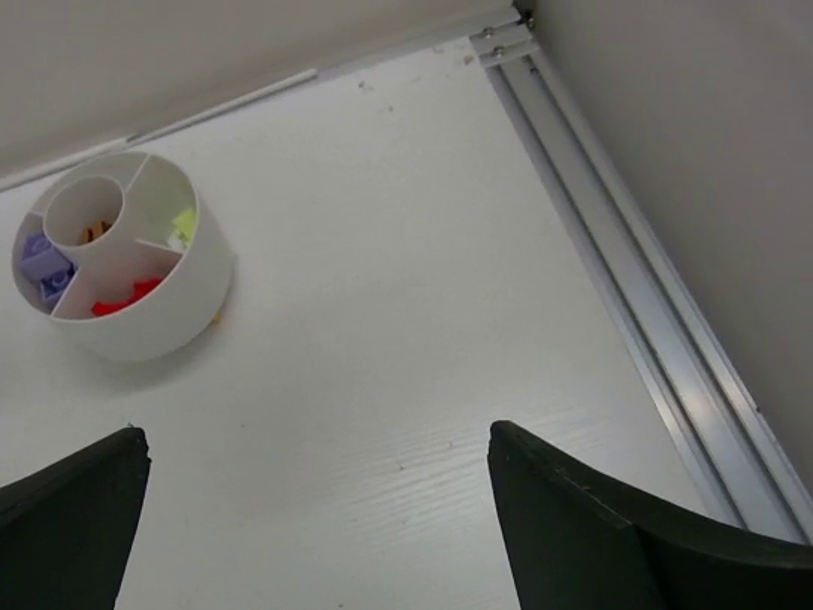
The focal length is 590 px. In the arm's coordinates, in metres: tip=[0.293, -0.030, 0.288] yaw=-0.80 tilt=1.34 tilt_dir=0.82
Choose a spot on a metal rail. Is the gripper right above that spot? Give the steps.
Metal rail: at (632, 283)
Going straight down, the gripper lands at: (413, 567)
Gap right in the picture ≈ 0.178 m
Gap up in the picture ≈ 0.199 m
Picture right, in the arm's axes = (cos(yaw), sin(yaw)) = (cos(-0.80), sin(-0.80)) = (0.697, -0.717)
Picture up, in the arm's axes = (-sin(yaw), cos(yaw)) = (0.717, 0.697)
Move = gap right * picture right + gap up * picture up = 0.178 * (0.697, -0.717) + 0.199 * (0.717, 0.697) = (0.267, 0.011) m
New position = tip + move = (0.293, -0.030) + (0.267, 0.011) = (0.560, -0.019) m
Length of the move = sqrt(0.267^2 + 0.011^2) = 0.267 m
Lined up (within 0.02 m)? 0.267 >= 0.02, so no
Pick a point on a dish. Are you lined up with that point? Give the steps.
Dish: at (141, 317)
Going straight down, the gripper lands at: (413, 567)
Gap right in the picture ≈ -0.168 m
Gap up in the picture ≈ 0.157 m
Picture right, in the arm's axes = (cos(yaw), sin(yaw)) = (cos(-0.80), sin(-0.80)) = (0.697, -0.717)
Picture up, in the arm's axes = (-sin(yaw), cos(yaw)) = (0.717, 0.697)
Move = gap right * picture right + gap up * picture up = -0.168 * (0.697, -0.717) + 0.157 * (0.717, 0.697) = (-0.005, 0.230) m
New position = tip + move = (0.293, -0.030) + (-0.005, 0.230) = (0.288, 0.200) m
Length of the move = sqrt((-0.005)^2 + 0.230^2) = 0.230 m
Lined up (within 0.02 m)? 0.230 >= 0.02, so no
